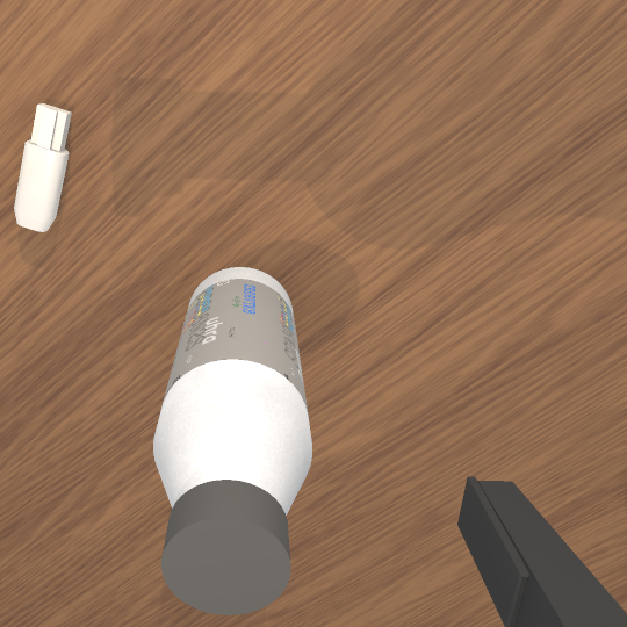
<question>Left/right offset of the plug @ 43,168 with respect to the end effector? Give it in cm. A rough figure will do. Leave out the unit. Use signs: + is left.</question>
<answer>+7</answer>
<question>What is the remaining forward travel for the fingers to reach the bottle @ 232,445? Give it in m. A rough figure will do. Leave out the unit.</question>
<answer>0.03</answer>
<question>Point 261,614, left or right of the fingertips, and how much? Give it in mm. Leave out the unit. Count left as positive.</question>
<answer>-24</answer>
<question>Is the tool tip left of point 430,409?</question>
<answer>yes</answer>
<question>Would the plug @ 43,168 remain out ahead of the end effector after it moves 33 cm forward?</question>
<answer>no</answer>
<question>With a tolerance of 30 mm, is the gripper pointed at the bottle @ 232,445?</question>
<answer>yes</answer>
